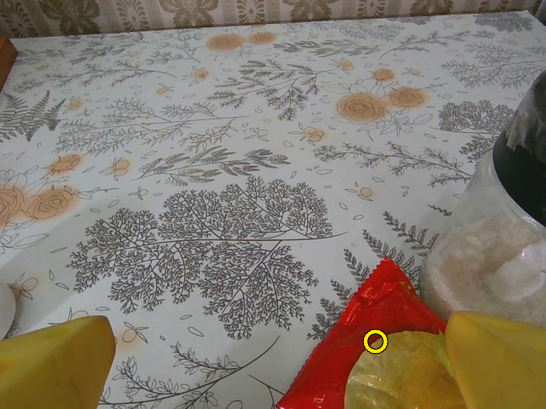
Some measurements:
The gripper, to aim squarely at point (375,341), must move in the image down.
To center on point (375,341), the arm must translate right.
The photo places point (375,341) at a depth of 13.7 centimeters.
